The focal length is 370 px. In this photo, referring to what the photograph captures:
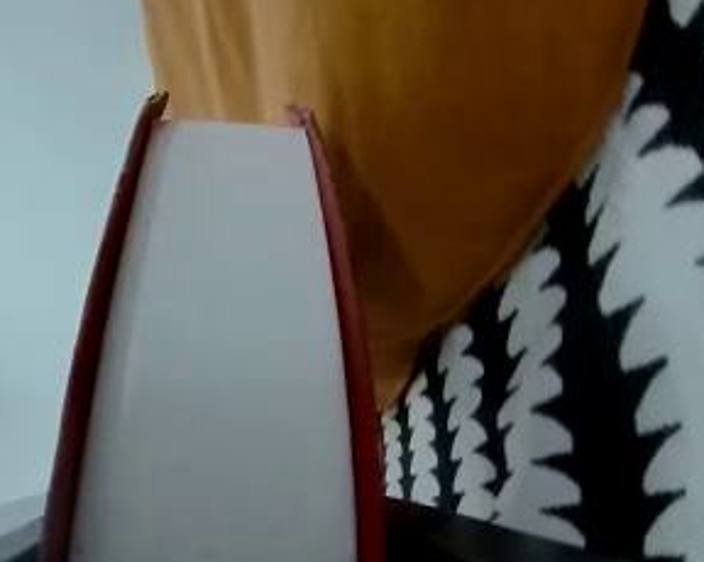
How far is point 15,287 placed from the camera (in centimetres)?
69.8

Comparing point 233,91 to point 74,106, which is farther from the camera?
point 74,106

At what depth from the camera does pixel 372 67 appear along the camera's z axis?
0.339 feet

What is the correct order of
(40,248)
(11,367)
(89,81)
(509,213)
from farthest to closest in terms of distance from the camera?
(11,367)
(40,248)
(89,81)
(509,213)

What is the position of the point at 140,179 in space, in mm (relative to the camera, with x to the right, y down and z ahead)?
(-58, -30, 92)

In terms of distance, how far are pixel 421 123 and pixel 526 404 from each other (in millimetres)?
108

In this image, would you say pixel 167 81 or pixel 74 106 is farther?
pixel 74 106

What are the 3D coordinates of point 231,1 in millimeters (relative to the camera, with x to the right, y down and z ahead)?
(-46, -130, 143)

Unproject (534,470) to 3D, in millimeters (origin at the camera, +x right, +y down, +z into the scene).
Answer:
(69, 66, 128)

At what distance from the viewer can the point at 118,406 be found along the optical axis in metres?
0.06

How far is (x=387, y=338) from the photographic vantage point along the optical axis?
0.20 m

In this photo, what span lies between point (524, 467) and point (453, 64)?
5.38 inches

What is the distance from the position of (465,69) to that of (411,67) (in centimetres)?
1.5

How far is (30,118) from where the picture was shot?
43.1cm

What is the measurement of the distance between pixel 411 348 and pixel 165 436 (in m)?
0.17

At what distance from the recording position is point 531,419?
137 mm

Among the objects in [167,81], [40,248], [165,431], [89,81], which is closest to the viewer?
[165,431]

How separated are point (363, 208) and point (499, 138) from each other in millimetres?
53

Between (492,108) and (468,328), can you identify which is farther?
(468,328)

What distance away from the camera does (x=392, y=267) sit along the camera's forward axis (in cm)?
16.0

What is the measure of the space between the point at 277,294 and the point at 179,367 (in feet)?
0.10

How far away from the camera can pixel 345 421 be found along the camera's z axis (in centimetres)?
7.9

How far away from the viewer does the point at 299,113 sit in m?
0.12
